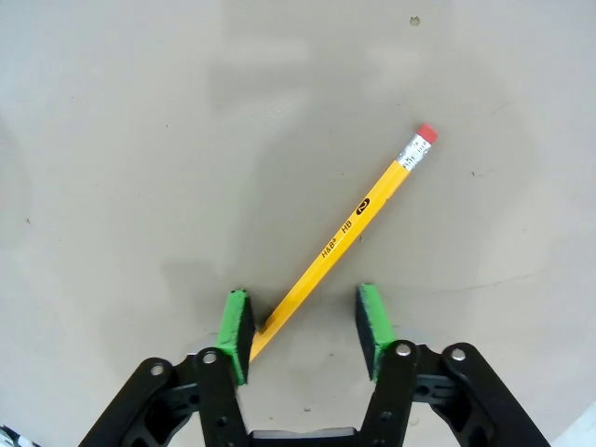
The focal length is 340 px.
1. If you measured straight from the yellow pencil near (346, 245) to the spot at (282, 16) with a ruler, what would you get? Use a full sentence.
The segment joining the yellow pencil near (346, 245) and the spot at (282, 16) has a length of 0.086 meters.
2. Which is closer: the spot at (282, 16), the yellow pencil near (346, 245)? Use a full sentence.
Looking at the spot at (282, 16) and the yellow pencil near (346, 245), what sits nearer the lens is the spot at (282, 16).
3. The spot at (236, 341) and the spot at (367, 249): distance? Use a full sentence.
In the real scene, the spot at (236, 341) and the spot at (367, 249) are separated by 0.062 meters, point to point.
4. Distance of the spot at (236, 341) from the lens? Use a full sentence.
The spot at (236, 341) lies at roughly 0.110 meters from the camera.
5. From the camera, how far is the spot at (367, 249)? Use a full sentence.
Seen from the camera, the spot at (367, 249) lies at a depth of 0.134 meters.
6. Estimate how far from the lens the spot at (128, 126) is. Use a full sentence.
The spot at (128, 126) has a depth from the camera of 0.112 meters.
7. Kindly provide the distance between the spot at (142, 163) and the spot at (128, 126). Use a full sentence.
The spot at (142, 163) and the spot at (128, 126) sit about 0.016 meters from each other.
